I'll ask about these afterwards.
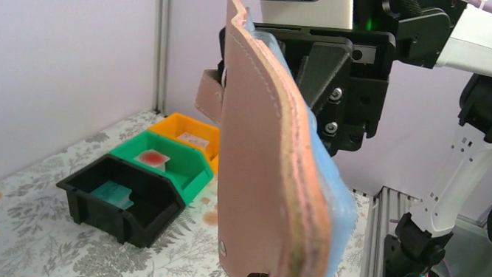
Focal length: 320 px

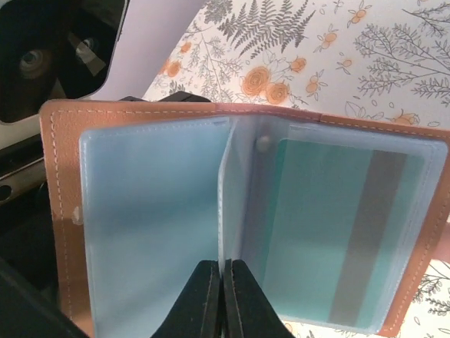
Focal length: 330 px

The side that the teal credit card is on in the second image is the right.
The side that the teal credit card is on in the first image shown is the left.
